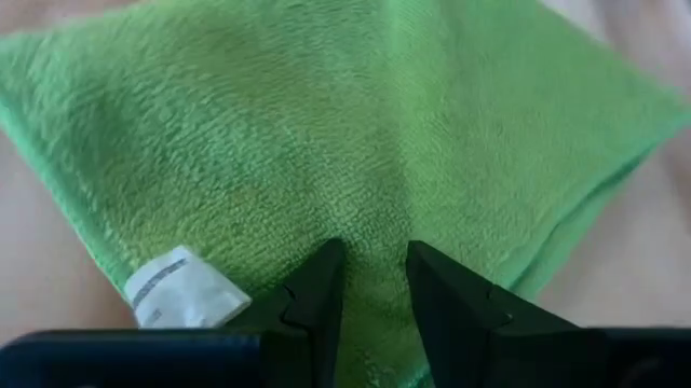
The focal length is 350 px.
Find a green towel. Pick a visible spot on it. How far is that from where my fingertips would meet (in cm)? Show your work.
Where the fingertips would meet: pixel (380, 257), depth ≈ 11.0 cm
Green towel: pixel (356, 139), depth ≈ 12.4 cm
Ahead = object depth - fingertip depth = 12.4 - 11.0 = 1.4 cm
Right of the fingertips ≈ -0.7 cm
Down from the fingertips ≈ -3.9 cm
Distance = √(ahead² + right² + down²) = √(1.4² + (-0.7)² + (-3.9)²) = 4.2 cm
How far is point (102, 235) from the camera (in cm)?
9.3
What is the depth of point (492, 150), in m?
0.136
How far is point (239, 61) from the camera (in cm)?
12.1
